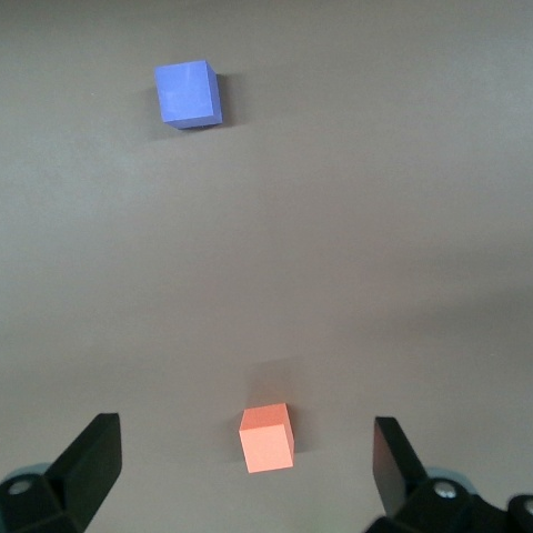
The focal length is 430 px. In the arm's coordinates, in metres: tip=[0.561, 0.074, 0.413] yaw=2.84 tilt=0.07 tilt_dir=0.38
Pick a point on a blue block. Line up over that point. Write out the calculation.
Blue block: at (189, 94)
Where the gripper would land: (284, 263)
Offset right in the image ≈ -0.103 m
Offset up in the image ≈ 0.203 m
Image right, in the arm's axes = (cos(yaw), sin(yaw)) = (cos(2.84), sin(2.84)) = (-0.955, 0.297)
Image up, in the arm's axes = (-sin(yaw), cos(yaw)) = (-0.297, -0.955)
Move = offset right × image right + offset up × image up = -0.103 × (-0.955, 0.297) + 0.203 × (-0.297, -0.955) = (0.038, -0.224) m
New position = tip + move = (0.561, 0.074) + (0.038, -0.224) = (0.599, -0.150) m
Distance to move = √(0.038² + (-0.224)²) = 0.227 m
Lined up before moving (within 0.02 m)? 0.227 ≥ 0.02, so no
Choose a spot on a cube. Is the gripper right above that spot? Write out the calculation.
Cube: at (265, 428)
Where the gripper would land: (284, 263)
Offset right in the image ≈ -0.026 m
Offset up in the image ≈ -0.209 m
Image right, in the arm's axes = (cos(yaw), sin(yaw)) = (cos(2.84), sin(2.84)) = (-0.955, 0.297)
Image up, in the arm's axes = (-sin(yaw), cos(yaw)) = (-0.297, -0.955)
Move = offset right × image right + offset up × image up = -0.026 × (-0.955, 0.297) + (-0.209) × (-0.297, -0.955) = (0.087, 0.192) m
New position = tip + move = (0.561, 0.074) + (0.087, 0.192) = (0.648, 0.266) m
Distance to move = √(0.087² + 0.192²) = 0.211 m
Lined up (within 0.02 m)? 0.211 ≥ 0.02, so no
